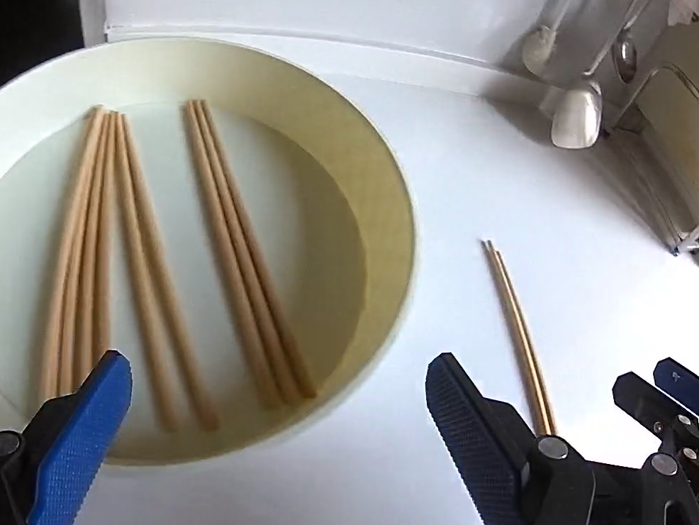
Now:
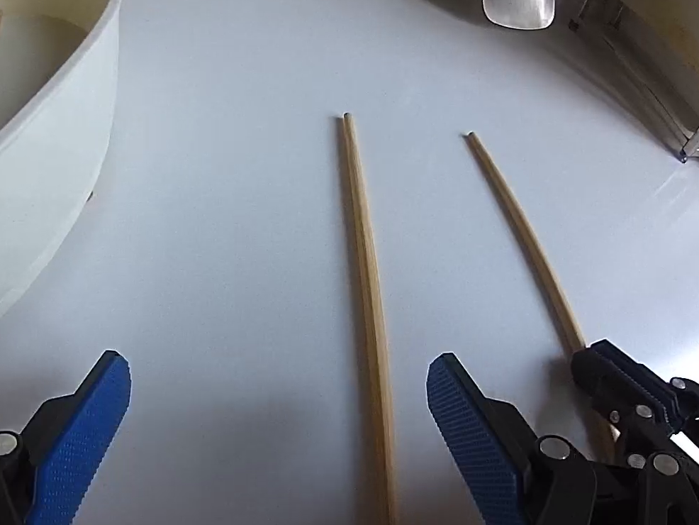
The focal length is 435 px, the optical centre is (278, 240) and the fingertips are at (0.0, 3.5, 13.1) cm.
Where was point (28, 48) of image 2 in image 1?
[256, 153]
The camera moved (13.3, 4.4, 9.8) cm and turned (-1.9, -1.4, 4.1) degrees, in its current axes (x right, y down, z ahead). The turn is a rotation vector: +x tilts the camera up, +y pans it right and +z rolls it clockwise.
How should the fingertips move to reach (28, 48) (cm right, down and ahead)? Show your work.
Same point in image 1: (256, 153)
Lens distortion: too large to triangulate
Estimated depth ≈ 20.6 cm
Right of the camera ≈ -14.7 cm
Down from the camera ≈ -11.3 cm
From the fingertips = (right, down, depth) − fingertips = (-14.7, -11.3, 20.6) − (0.0, 3.5, 13.1) = (-14.7, -14.8, 7.5) cm
Between the fingers? no
